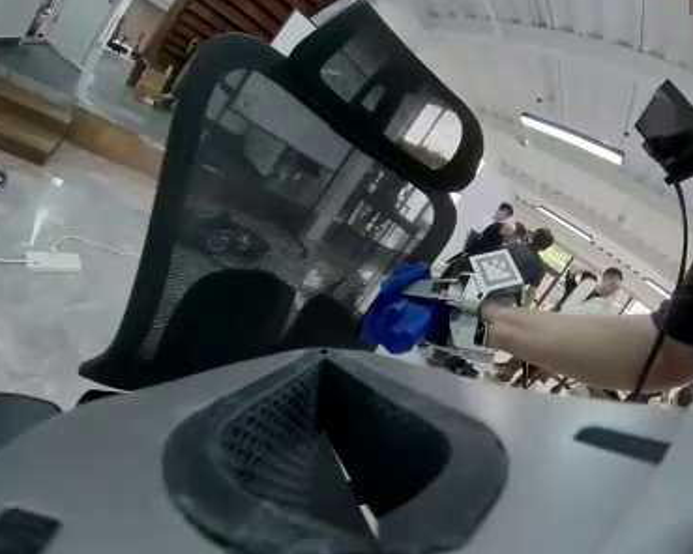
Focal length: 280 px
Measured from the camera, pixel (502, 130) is 348.7 cm away.
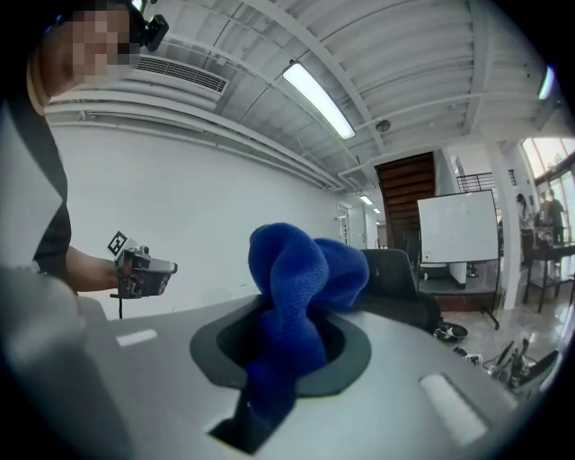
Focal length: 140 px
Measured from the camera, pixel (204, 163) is 157.7 cm away.
